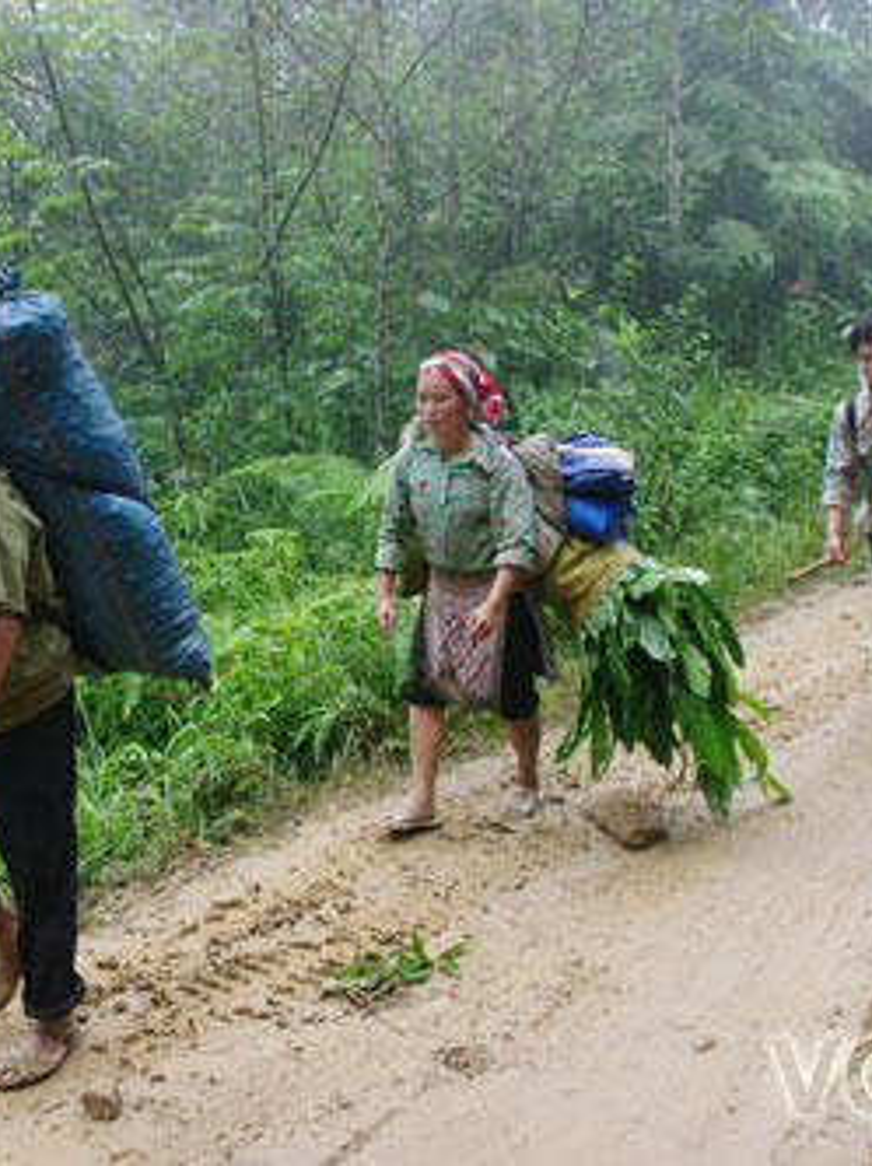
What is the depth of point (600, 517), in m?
4.090
